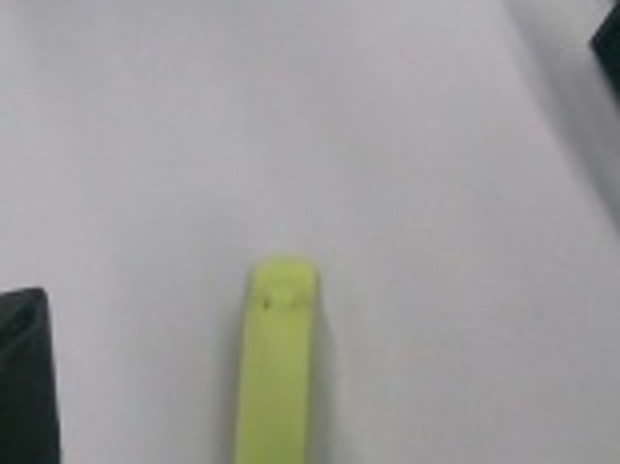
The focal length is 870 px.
the depth at the clip at 274,430, in cm? Use a full sentence.

By my estimate, the clip at 274,430 is 15.7 centimeters from the camera.

Give me the range from the camera to the surface at 234,426. Answer in cm. Use a full sentence.

The range from the camera to the surface at 234,426 is 16.8 centimeters.

The surface at 122,274 — depth, in cm? Use a full sentence.

The estimated depth of the surface at 122,274 from the camera is 18.0 centimeters.

Give me the depth of the surface at 386,430. Answer in cm. Use a full sentence.

The camera is separated from the surface at 386,430 by 16.6 centimeters.

Measure the straight-line distance from the surface at 122,398 to the clip at 274,430. Answer in cm. Use a full sentence.

In the real scene, the surface at 122,398 and the clip at 274,430 are separated by 3.4 centimeters, point to point.

Checking: how far is the surface at 330,86 from my camera right now, in cm? Use a full sentence.

The distance between the camera and the surface at 330,86 comes out to 19.5 centimeters.

Report the depth value at the surface at 70,330. Answer in cm. Use a full sentence.

The surface at 70,330 lies at roughly 17.7 centimeters from the camera.

